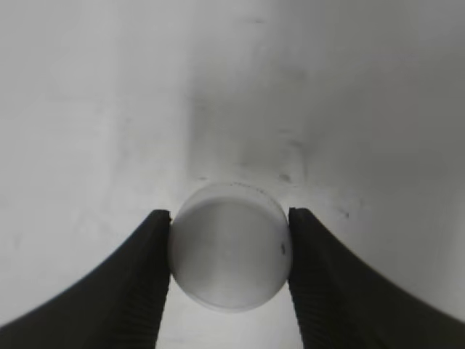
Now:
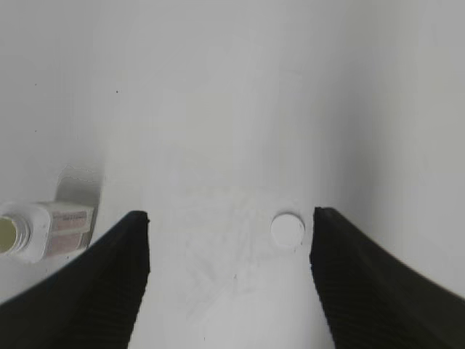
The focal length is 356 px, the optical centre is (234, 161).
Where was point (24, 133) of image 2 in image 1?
out of view
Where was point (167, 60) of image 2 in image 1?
out of view
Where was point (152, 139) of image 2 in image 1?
out of view
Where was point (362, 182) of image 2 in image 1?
out of view
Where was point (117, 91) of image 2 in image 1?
out of view
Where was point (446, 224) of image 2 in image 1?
out of view
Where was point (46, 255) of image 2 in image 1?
out of view
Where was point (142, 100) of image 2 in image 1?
out of view
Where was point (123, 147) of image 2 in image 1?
out of view
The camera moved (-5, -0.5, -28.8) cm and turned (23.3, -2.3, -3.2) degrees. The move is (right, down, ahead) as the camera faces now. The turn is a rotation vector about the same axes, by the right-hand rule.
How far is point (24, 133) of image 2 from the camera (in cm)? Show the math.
Match in image 1: out of view, so can't triangulate
Estimated depth ≈ 48.4 cm
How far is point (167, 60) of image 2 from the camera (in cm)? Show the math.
Match in image 1: out of view, so can't triangulate
Estimated depth ≈ 46.0 cm
